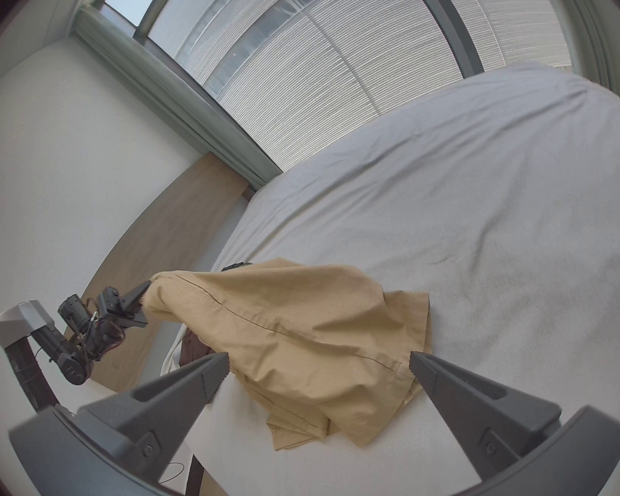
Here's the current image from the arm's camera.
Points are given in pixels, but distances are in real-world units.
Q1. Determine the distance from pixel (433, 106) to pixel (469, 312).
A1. From pixel (433, 106) to pixel (469, 312) it is 79.8cm.

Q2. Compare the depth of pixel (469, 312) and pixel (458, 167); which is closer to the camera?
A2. For pixel (469, 312) versus pixel (458, 167), closer to the camera is pixel (469, 312).

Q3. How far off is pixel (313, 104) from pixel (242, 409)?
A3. A string stretched from pixel (242, 409) to pixel (313, 104) would measure 140.4cm.

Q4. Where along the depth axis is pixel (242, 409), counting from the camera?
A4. In this image, the depth of pixel (242, 409) is roughly 30.5cm.

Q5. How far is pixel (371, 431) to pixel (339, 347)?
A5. The distance from pixel (371, 431) to pixel (339, 347) is 11.0cm.

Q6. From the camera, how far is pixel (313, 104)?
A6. The depth of pixel (313, 104) is 103.1cm.

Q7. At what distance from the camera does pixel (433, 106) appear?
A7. The camera sees pixel (433, 106) at a depth of 57.6cm.

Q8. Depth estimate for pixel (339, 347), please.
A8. The z-distance from the camera to pixel (339, 347) is 20.4cm.

